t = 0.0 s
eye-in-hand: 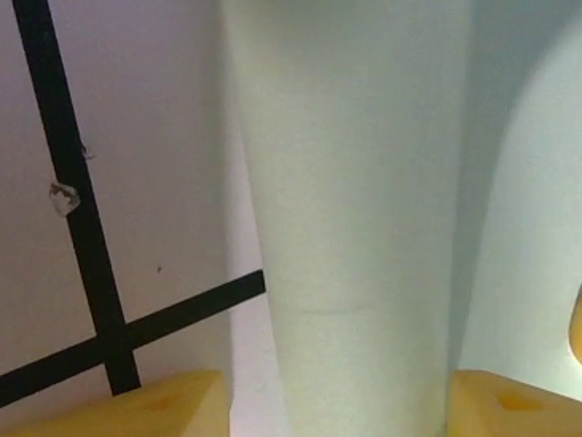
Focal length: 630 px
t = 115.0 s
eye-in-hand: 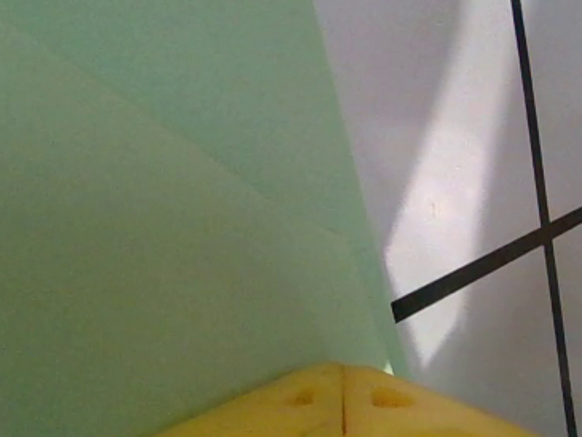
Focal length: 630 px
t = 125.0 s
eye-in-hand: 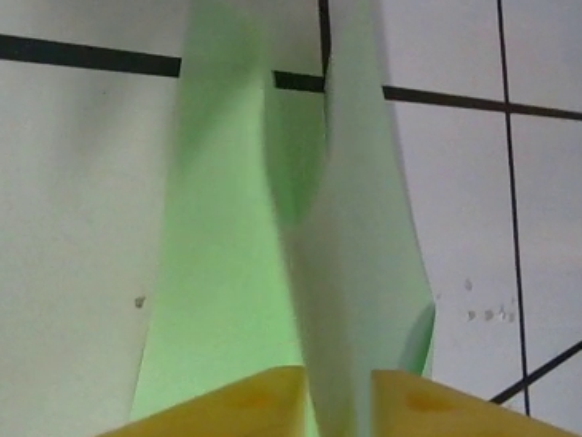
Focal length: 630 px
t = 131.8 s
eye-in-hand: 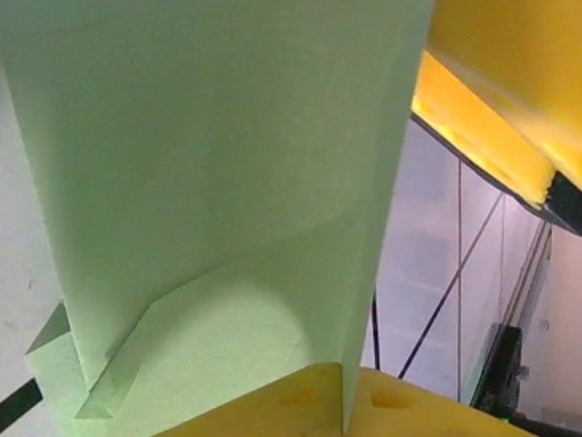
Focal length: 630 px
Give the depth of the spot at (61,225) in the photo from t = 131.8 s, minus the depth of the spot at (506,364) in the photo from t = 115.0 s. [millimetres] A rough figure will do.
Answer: -44 millimeters.
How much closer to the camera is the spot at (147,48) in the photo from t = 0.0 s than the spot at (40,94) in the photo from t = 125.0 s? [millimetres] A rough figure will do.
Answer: 21 millimeters.
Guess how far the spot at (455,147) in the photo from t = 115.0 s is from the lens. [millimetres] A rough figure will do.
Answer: 119 millimeters.
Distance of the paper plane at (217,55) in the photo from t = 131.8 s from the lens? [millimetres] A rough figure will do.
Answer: 86 millimeters.
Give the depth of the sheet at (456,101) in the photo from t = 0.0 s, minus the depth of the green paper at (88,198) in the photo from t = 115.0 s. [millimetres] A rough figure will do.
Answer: 24 millimeters.
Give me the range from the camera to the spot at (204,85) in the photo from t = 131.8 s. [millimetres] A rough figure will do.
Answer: 88 millimeters.
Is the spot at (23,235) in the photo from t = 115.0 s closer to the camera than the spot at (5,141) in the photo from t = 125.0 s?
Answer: Yes.
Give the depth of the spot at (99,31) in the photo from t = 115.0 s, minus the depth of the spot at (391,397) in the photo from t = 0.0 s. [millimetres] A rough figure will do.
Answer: -28 millimeters.
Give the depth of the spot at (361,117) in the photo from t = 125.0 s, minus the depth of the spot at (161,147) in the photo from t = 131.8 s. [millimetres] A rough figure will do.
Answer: 72 millimeters.
